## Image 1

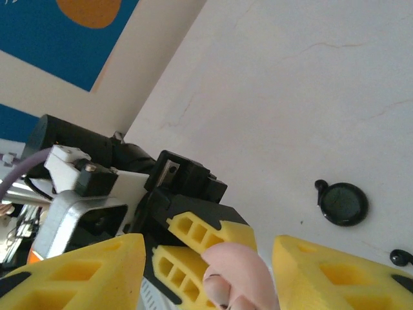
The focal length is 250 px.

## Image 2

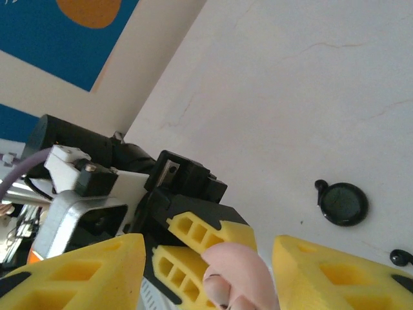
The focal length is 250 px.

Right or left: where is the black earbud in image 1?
Right.
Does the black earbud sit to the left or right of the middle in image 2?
Right.
